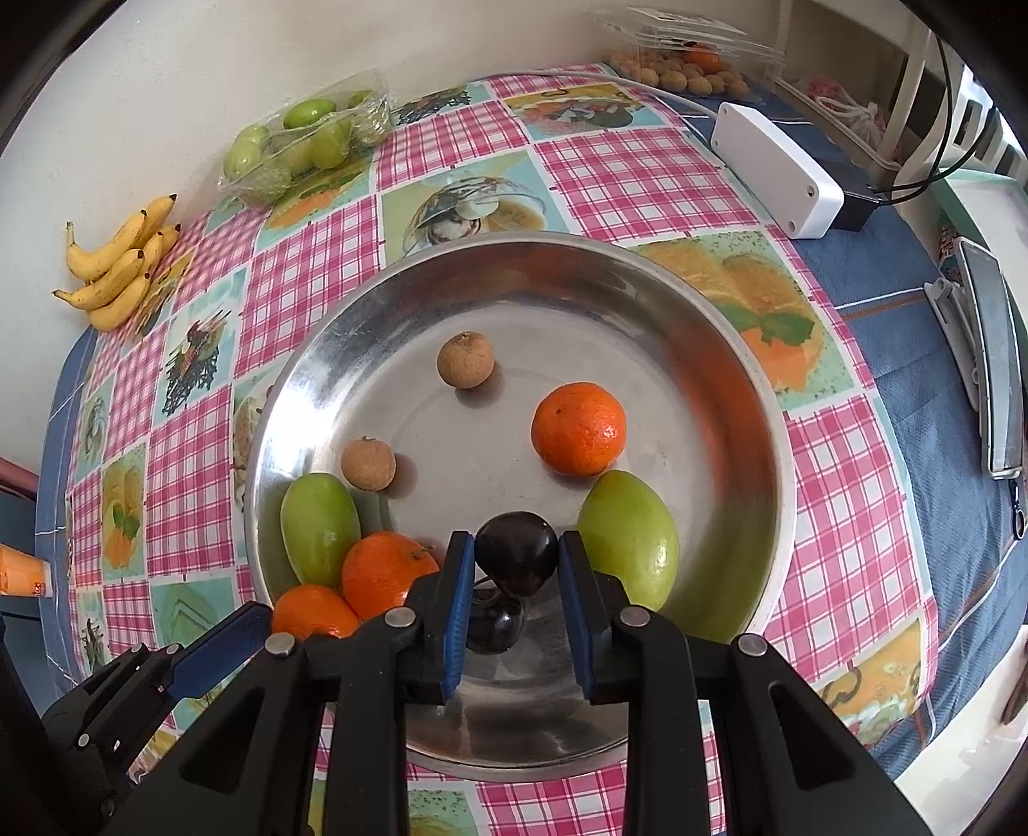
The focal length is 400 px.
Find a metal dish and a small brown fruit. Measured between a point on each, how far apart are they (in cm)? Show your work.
Metal dish: at (565, 308), depth ≈ 18.2 cm
Small brown fruit: at (466, 361), depth ≈ 16.5 cm
Offset across the image ≈ 5.4 cm
Depth offset = 18.2 − 16.5 = 1.7 cm
Total distance = √(offset across the image² + depth offset²) = √(5.4² + 1.7²) = 5.7 cm
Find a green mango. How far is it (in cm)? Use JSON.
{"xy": [626, 527], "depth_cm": 12.5}
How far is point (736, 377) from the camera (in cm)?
13.7
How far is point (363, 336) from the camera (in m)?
0.185
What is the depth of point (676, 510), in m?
0.152
